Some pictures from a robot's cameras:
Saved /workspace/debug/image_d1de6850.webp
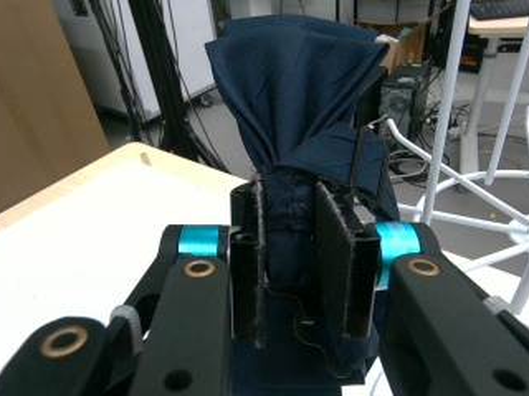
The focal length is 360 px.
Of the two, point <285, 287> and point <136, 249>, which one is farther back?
Point <136, 249>
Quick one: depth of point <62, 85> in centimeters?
177.9 centimetres
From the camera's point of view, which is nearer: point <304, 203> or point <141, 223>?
Point <304, 203>
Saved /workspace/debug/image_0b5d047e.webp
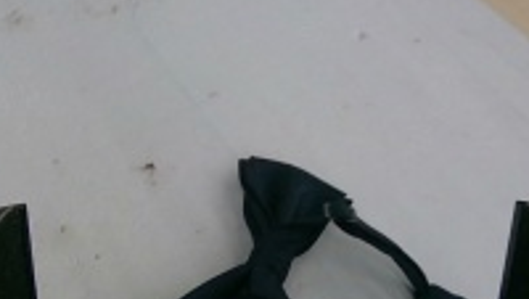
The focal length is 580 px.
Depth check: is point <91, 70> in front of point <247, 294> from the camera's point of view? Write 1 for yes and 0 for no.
0
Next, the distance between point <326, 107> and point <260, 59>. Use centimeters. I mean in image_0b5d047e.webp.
4.7 centimetres
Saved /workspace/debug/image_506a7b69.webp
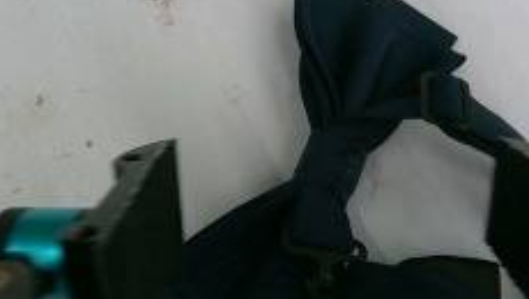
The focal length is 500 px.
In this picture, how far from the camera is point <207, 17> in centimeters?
15.8 centimetres
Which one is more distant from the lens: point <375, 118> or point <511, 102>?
Point <511, 102>
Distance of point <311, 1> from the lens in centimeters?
14.6 centimetres
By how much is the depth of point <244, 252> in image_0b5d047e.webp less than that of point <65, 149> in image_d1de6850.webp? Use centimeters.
164.6 centimetres
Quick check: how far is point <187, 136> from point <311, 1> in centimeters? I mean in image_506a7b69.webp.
5.5 centimetres
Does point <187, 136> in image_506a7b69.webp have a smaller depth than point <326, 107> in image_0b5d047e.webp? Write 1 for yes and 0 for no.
1
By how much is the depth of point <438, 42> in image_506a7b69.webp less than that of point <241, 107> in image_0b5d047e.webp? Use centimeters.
15.5 centimetres
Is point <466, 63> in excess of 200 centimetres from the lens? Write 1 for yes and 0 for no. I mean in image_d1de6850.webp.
1
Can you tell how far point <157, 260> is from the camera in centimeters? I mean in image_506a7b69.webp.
8.9 centimetres
